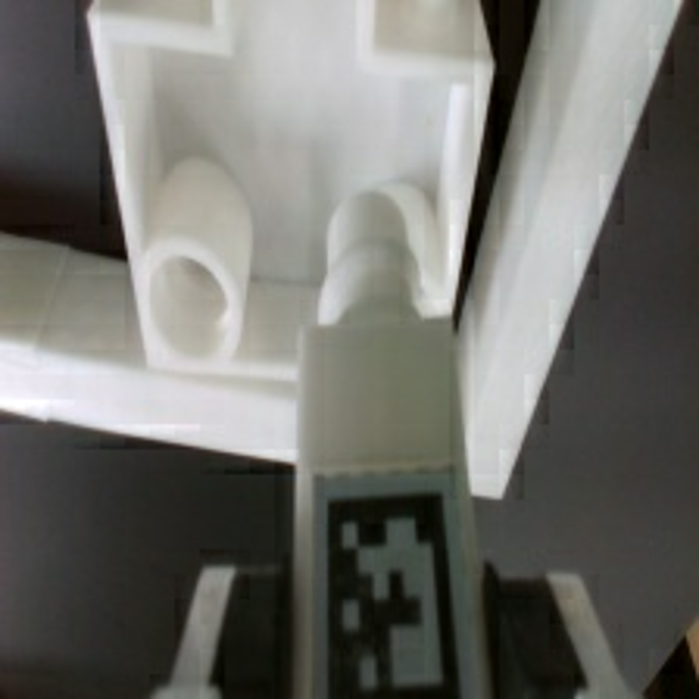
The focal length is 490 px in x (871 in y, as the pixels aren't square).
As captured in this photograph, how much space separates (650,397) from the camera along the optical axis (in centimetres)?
21.8

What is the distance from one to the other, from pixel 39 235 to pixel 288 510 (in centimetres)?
12.8

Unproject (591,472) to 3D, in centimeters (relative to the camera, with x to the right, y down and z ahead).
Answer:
(11.5, 3.5, 23.9)

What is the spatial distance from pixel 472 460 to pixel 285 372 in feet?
0.24

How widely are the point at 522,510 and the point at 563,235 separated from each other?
0.13 meters

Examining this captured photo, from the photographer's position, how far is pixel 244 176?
0.17 m

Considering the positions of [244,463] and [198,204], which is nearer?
[198,204]

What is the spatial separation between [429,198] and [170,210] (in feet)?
0.28

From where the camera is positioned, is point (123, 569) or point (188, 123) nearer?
point (188, 123)

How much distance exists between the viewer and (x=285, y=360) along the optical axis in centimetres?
17.7

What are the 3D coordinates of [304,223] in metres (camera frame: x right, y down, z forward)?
(-0.018, -0.025, 0.178)

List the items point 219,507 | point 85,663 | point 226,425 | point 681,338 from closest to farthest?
point 226,425 → point 681,338 → point 219,507 → point 85,663

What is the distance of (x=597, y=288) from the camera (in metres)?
0.19

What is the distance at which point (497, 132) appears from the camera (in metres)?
0.17

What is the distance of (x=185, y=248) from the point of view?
0.495ft

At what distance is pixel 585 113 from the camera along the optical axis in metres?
0.13

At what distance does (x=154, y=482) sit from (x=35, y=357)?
0.08 m

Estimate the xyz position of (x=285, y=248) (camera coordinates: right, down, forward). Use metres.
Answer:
(-0.026, -0.020, 0.183)

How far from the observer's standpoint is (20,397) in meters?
0.18

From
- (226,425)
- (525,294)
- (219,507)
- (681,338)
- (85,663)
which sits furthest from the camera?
(85,663)

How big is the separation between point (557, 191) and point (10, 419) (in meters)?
0.23

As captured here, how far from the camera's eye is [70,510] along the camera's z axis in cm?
25.0

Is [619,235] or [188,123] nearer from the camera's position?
[188,123]
